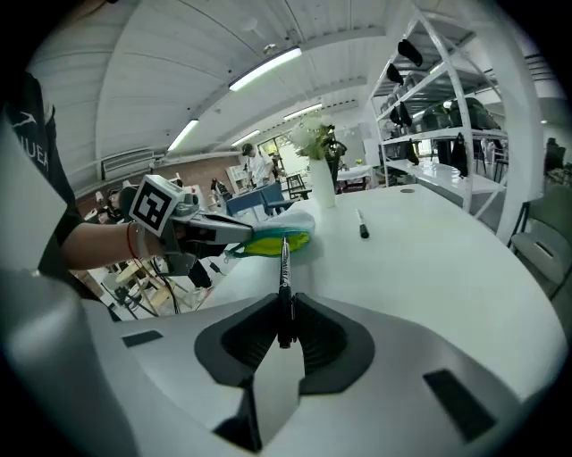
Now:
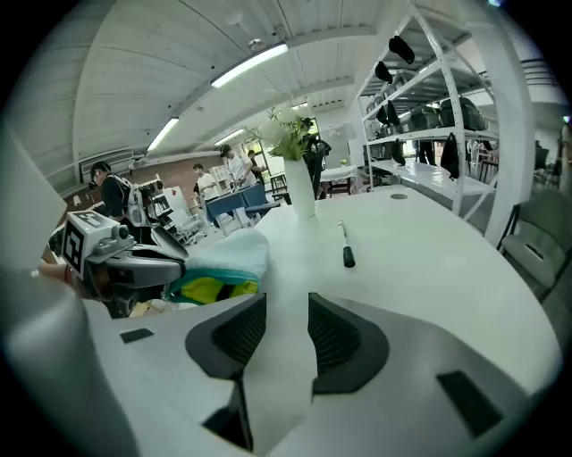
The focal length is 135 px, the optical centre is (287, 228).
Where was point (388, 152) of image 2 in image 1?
[402, 151]
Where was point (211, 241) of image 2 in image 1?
hidden
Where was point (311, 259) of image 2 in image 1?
[334, 235]
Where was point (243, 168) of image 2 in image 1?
[263, 167]
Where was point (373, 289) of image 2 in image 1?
[382, 252]
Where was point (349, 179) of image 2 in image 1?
[364, 179]
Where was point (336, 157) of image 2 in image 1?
[352, 157]
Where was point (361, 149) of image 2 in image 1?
[376, 149]
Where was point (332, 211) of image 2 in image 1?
[349, 204]
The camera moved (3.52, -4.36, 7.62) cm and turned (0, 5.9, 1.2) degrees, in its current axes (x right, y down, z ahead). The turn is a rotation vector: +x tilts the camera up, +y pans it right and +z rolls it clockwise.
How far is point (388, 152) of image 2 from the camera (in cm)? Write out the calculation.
Match in image 1: (402, 151)
Lens distortion: too large to triangulate
Depth by eye ~ 209.9 cm
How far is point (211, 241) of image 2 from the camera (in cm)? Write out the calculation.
Match in image 1: hidden, so can't triangulate
Depth by eye ~ 266.2 cm
